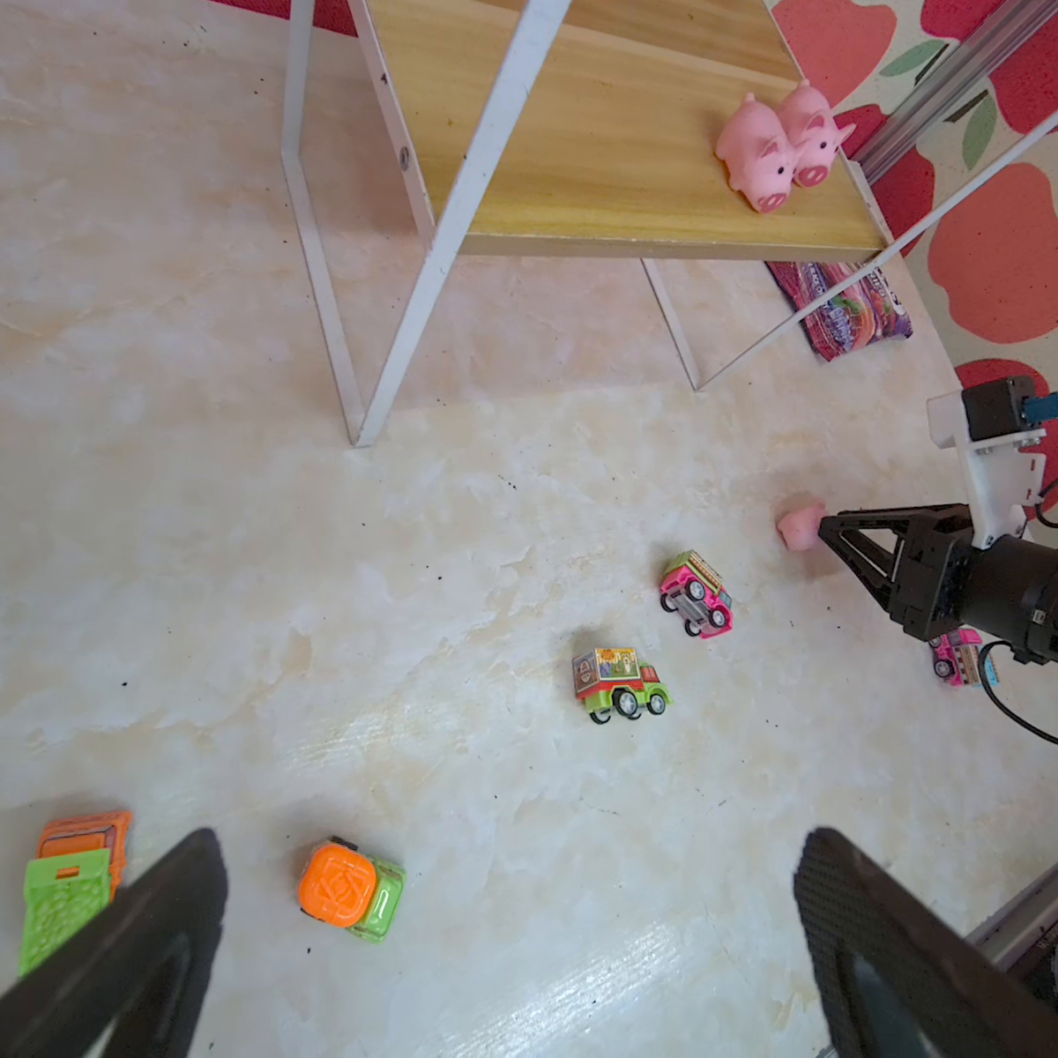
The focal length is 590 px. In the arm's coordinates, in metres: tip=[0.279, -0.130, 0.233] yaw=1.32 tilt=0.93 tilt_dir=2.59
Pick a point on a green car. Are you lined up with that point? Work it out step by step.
Green car: at (66, 906)
Going straight down, the gripper lands at: (336, 815)
Offset right in the picture ≈ -0.097 m
Offset up in the picture ≈ -0.026 m
Picture right, in the arm's axes = (cos(yaw), sin(yaw)) = (cos(1.32), sin(1.32)) = (0.248, 0.969)
Picture up, in the arm's axes = (-sin(yaw), cos(yaw)) = (-0.969, 0.248)
Move = offset right · picture right + offset up · picture up = -0.097 · (0.248, 0.969) + (-0.026) · (-0.969, 0.248) = (0.001, -0.100) m
Goal = tip + move = (0.279, -0.130) + (0.001, -0.100) = (0.280, -0.230) m
Distance to move = √(0.001² + (-0.100)²) = 0.100 m
Lined up (within 0.02 m)? 0.100 ≥ 0.02, so no
